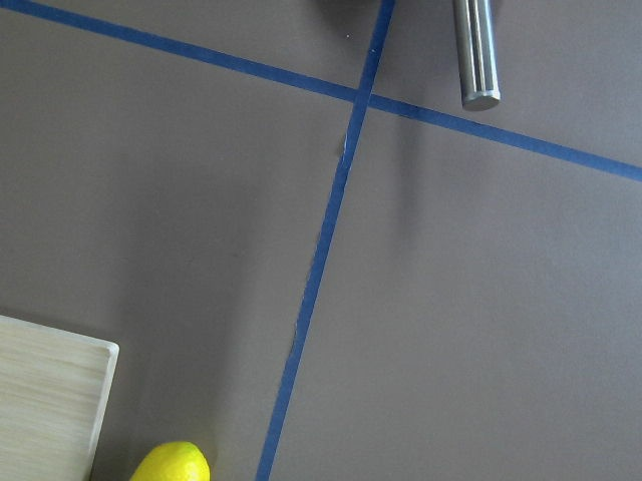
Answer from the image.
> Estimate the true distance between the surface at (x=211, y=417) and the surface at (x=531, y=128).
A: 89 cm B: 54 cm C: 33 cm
C
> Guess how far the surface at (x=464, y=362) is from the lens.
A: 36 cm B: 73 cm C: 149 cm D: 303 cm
A
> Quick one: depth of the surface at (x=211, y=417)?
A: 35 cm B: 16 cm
A
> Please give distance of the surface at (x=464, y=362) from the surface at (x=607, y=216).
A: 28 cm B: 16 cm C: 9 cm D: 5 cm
B
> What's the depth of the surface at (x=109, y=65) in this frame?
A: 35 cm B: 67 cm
A
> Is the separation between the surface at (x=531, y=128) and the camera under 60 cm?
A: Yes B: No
A
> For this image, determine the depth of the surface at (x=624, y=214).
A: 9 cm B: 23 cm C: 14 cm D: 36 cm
D
